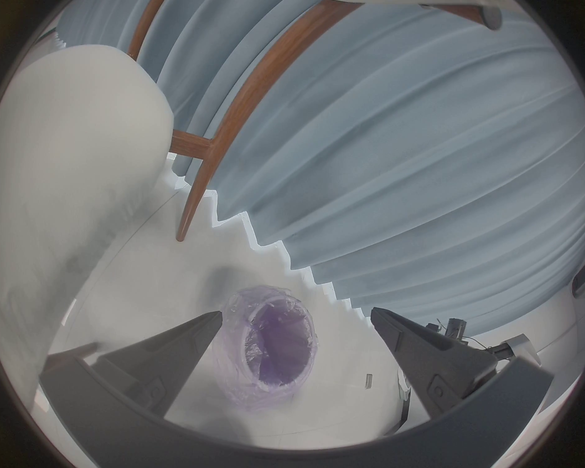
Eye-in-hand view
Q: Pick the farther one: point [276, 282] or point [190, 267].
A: Point [276, 282]
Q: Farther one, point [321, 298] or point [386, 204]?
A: Point [321, 298]
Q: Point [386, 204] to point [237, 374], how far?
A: 58.4 cm
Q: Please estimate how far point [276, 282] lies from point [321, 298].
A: 32.5 cm
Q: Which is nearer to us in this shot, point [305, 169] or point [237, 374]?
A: Point [237, 374]
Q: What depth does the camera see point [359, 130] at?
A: 35.2 cm
